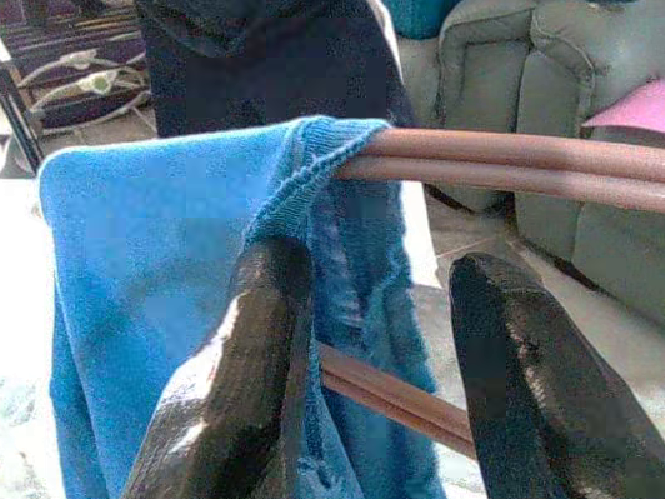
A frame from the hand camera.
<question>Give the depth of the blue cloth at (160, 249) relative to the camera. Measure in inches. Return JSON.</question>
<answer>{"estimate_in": 5.1}</answer>
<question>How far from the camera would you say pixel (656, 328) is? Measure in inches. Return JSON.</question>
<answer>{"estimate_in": 39.3}</answer>
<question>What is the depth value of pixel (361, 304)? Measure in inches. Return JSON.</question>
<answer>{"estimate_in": 5.2}</answer>
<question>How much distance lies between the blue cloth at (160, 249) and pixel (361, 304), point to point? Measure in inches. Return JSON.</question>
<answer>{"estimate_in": 2.1}</answer>
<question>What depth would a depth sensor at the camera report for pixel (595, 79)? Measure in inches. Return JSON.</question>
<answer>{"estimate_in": 33.6}</answer>
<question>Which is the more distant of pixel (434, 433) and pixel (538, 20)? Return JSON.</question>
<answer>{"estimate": "pixel (538, 20)"}</answer>
